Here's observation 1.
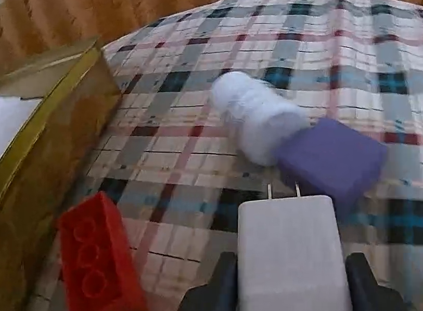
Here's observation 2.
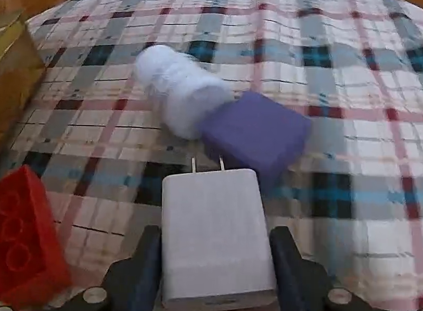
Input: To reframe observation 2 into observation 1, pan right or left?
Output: left
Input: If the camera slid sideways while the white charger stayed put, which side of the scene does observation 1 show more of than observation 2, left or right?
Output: left
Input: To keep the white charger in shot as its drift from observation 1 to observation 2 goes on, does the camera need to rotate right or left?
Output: left
